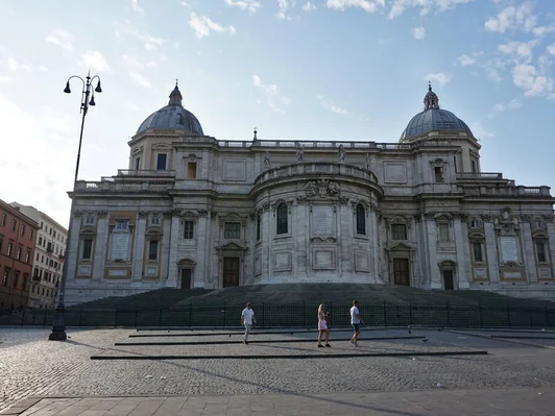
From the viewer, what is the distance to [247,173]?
48.4 m

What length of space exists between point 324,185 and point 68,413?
3459 cm

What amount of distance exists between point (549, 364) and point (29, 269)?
206ft

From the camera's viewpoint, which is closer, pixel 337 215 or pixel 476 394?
pixel 476 394

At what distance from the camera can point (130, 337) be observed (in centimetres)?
1968

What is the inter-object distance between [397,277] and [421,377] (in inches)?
1447

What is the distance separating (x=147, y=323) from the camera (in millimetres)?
27665

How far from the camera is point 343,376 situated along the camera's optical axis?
33.4ft

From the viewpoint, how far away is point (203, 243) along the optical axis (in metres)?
44.9

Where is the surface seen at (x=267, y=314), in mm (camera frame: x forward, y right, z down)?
(27375, -594, 6404)

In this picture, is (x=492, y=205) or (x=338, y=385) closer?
(x=338, y=385)

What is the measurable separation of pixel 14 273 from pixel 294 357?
53.1 metres

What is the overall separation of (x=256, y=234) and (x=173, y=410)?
38.0 meters

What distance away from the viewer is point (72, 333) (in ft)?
76.1

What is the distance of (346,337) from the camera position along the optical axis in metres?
19.5

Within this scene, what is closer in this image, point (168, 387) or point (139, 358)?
point (168, 387)

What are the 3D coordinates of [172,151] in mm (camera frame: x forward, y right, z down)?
(55526, -12742, -6852)

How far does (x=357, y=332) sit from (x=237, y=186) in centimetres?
3312

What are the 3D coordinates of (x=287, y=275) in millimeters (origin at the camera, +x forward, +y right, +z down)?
(39491, 865, 5891)

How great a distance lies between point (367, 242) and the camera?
41.2 metres

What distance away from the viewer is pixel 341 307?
28680mm

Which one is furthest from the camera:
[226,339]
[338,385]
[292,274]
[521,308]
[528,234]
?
[528,234]

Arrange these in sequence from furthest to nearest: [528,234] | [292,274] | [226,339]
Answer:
[528,234] > [292,274] > [226,339]
